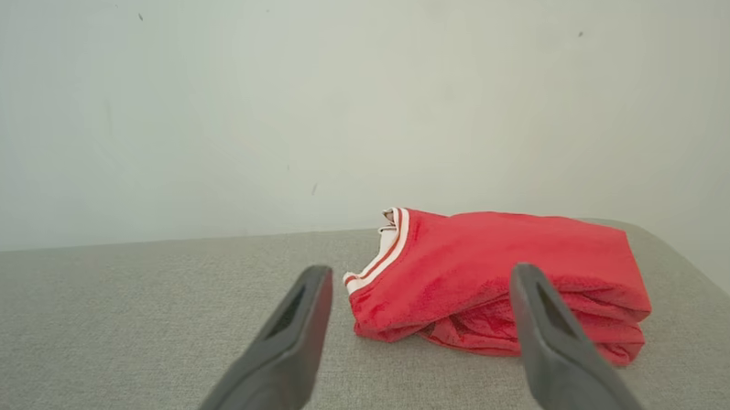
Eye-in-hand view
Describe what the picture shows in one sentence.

A folded red cloth item with white striped trim lies on a grey surface in front of a pale wall, with two gripper fingers in the foreground.

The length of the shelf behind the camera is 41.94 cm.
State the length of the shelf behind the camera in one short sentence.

The shelf behind the camera is 41.94 cm long.

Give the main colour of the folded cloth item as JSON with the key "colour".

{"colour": "red"}

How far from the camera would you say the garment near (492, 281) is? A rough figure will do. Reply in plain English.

Seen from the camera, the garment near (492, 281) lies at a depth of 28 centimetres.

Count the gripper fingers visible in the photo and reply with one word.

Two

